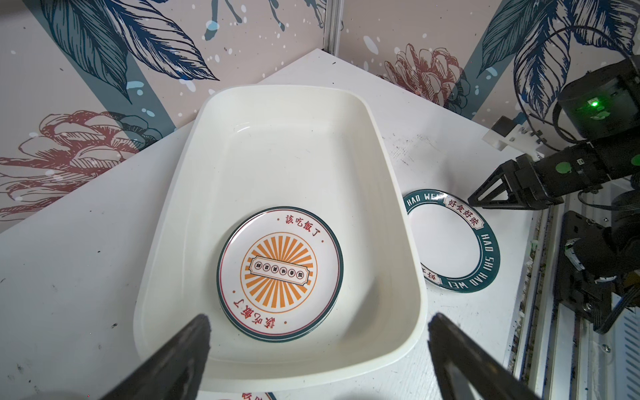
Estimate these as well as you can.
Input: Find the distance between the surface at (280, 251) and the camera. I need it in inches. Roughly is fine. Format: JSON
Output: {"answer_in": 14}
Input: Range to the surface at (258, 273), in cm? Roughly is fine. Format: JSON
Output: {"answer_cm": 33}
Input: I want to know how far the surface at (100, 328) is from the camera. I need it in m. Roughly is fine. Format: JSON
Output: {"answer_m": 0.30}
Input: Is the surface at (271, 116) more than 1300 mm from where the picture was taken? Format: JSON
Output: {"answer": false}
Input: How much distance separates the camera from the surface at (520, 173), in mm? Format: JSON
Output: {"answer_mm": 331}
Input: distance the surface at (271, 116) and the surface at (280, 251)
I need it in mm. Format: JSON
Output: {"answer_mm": 296}
